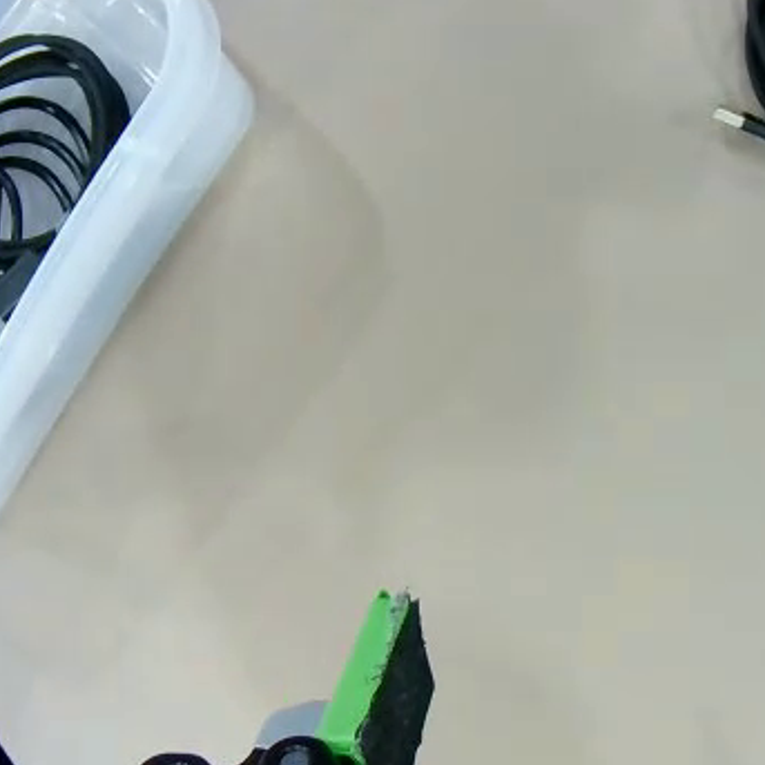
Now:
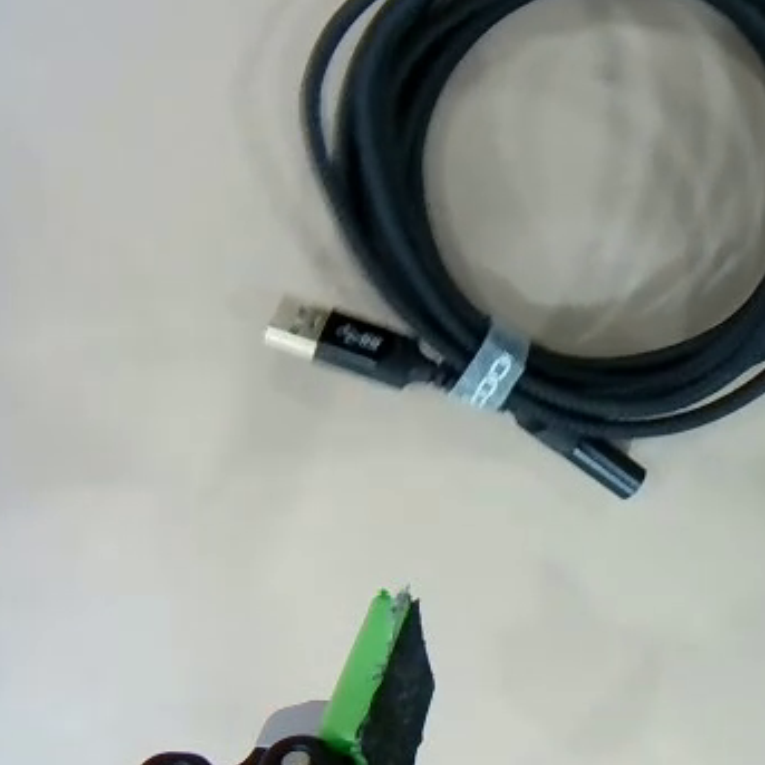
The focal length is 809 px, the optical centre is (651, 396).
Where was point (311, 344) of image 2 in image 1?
[740, 119]
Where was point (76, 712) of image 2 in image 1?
[462, 443]
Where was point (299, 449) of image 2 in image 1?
[708, 201]
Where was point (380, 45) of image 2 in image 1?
out of view
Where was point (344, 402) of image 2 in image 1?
[738, 173]
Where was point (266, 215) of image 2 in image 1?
[703, 69]
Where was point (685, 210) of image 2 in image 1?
out of view
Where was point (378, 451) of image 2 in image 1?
[754, 204]
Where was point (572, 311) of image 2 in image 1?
out of view
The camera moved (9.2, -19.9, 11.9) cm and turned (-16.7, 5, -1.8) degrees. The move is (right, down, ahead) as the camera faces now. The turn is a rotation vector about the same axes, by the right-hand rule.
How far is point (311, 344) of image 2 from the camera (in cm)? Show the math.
Same point in image 1: (740, 119)
Lens distortion: too large to triangulate
Estimated depth ≈ 17.0 cm
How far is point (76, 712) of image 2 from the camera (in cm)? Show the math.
Same point in image 1: (462, 443)
Lens distortion: too large to triangulate
Estimated depth ≈ 22.3 cm
